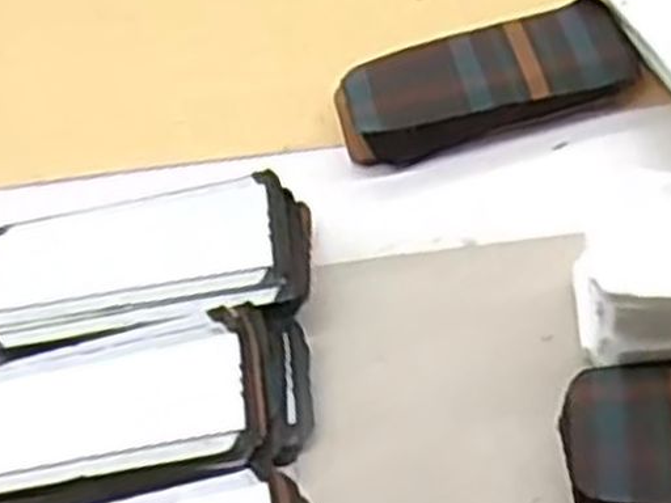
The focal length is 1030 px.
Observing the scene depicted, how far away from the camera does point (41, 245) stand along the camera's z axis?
1.880ft

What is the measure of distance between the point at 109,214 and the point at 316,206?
111 millimetres

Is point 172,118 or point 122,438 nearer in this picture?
point 122,438

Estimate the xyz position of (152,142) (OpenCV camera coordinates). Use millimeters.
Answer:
(-115, -69, 684)

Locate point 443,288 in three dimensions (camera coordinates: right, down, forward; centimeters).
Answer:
(5.8, 2.0, 55.1)

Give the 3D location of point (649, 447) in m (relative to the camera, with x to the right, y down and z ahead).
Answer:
(0.136, 0.085, 0.431)

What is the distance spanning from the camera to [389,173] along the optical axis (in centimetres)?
60.4

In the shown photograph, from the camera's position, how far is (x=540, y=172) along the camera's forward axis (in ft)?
1.91

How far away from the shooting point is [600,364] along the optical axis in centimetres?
48.6

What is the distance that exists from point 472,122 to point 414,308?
0.406ft

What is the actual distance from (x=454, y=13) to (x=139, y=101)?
21.5 cm

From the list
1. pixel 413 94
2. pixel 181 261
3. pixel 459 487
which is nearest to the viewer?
pixel 459 487

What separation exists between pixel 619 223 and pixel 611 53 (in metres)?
0.16

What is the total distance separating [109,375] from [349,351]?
0.386 ft

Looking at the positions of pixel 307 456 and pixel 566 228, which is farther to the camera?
pixel 566 228

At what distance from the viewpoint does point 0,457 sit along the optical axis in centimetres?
50.2

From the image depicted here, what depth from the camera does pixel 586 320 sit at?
48.6 cm

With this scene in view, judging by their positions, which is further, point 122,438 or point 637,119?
point 637,119

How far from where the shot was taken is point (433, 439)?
1.617 ft

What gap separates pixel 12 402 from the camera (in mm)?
519

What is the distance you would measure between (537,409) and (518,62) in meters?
0.22

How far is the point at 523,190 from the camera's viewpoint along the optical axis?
1.890 ft

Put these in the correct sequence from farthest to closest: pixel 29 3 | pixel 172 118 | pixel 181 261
1. pixel 29 3
2. pixel 172 118
3. pixel 181 261
